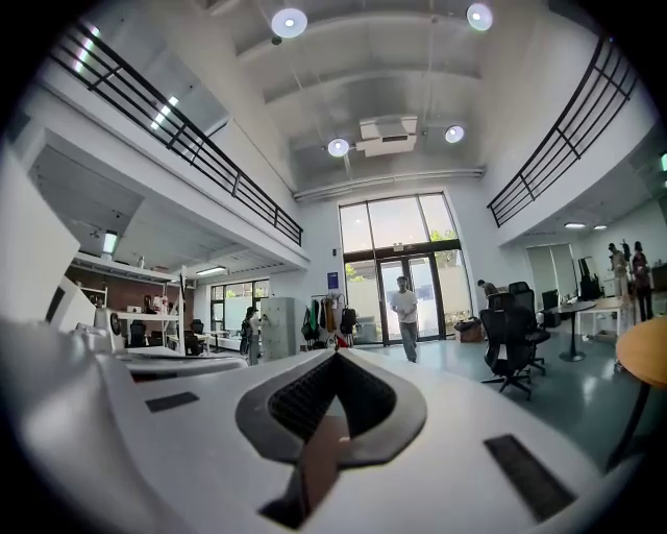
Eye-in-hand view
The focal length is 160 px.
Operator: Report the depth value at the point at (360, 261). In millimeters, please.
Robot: about 4486 millimeters
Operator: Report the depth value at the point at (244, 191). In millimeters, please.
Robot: about 2600 millimeters
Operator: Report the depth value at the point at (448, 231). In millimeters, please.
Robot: about 4055 millimeters
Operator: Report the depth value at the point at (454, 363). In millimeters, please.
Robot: about 2099 millimeters
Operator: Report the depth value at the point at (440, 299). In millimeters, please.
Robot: about 3786 millimeters
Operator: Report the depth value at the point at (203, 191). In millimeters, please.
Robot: about 1500 millimeters
